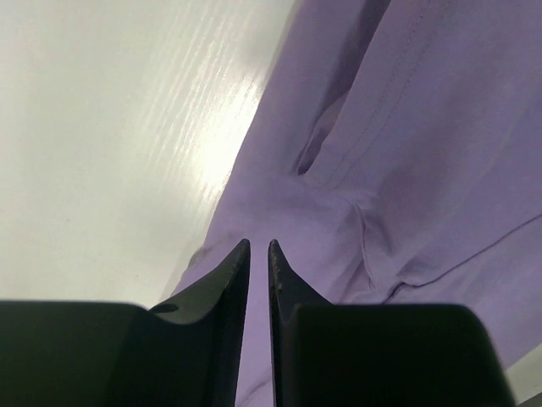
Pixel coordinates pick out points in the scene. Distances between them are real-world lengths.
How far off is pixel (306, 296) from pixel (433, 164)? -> 12 centimeters
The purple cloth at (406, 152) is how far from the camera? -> 17 centimeters
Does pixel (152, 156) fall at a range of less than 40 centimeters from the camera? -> Yep
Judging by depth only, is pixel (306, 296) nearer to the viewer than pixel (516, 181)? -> Yep
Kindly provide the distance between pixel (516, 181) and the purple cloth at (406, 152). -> 6 centimeters
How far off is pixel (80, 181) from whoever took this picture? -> 20 centimeters
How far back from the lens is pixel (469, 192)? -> 18 centimeters
